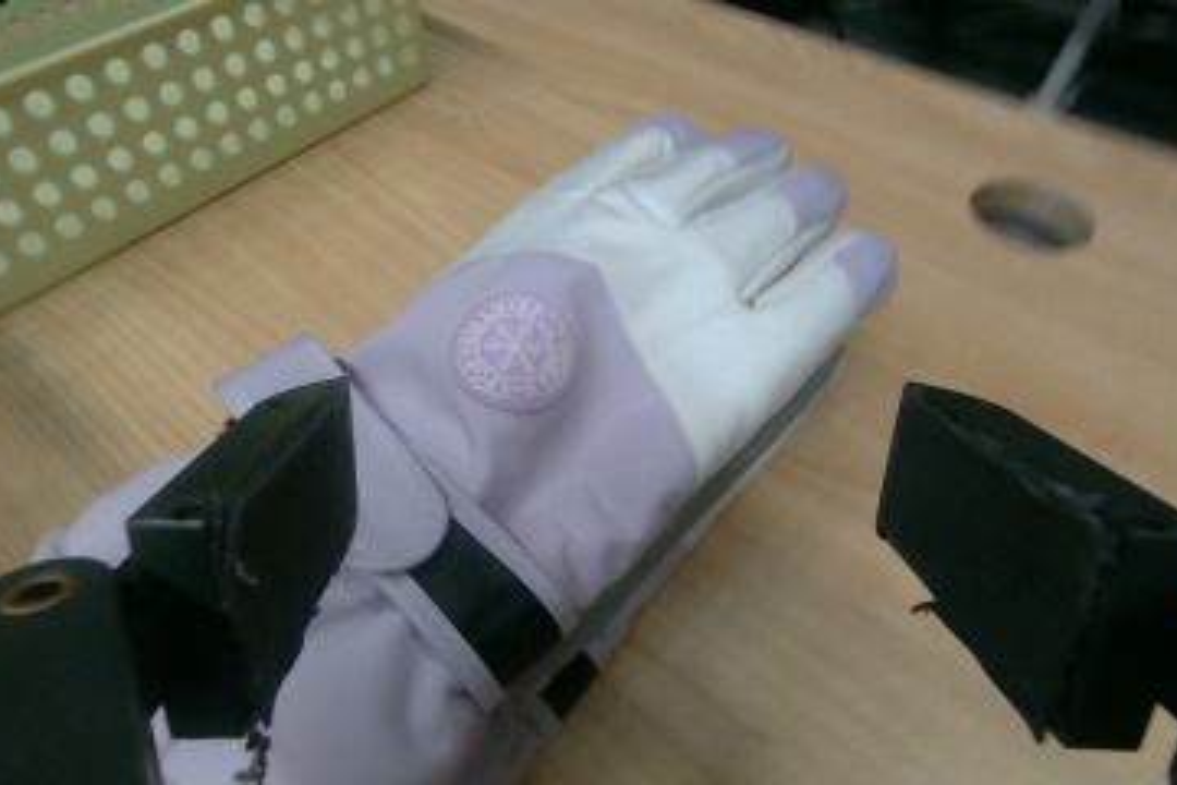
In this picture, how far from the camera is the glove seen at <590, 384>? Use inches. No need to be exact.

The glove seen at <590, 384> sits about 7in away.

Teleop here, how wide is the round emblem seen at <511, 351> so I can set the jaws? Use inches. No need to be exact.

Roughly 1in.

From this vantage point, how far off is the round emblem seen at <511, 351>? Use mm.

Its depth is about 165mm.

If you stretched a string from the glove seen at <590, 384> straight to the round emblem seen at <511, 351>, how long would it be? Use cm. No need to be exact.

Just about 2cm.

